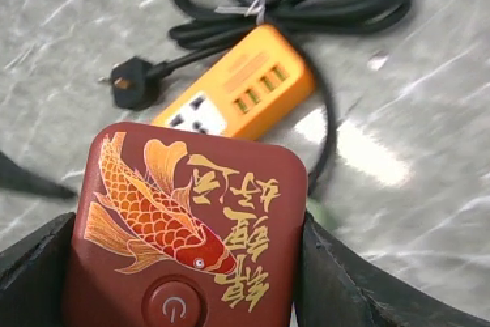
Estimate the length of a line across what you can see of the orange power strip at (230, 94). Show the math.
Physical span ≈ 5.7 cm
Edges: (208, 69), (264, 133)
Span in pixels = √((264 - 208)² + (133 - 69)²) = 85 px
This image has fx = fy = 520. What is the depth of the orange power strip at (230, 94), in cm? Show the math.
Depth = focal length · physical span / span in pixels = 520 · 5.7 / 85 = 34.9 cm
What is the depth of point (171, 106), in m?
0.357
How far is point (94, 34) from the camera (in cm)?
43.7
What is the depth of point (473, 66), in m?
0.306
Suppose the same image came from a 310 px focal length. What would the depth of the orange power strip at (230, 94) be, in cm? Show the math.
Depth = focal length · physical span / span in pixels = 310 · 5.7 / 85 = 20.8 cm
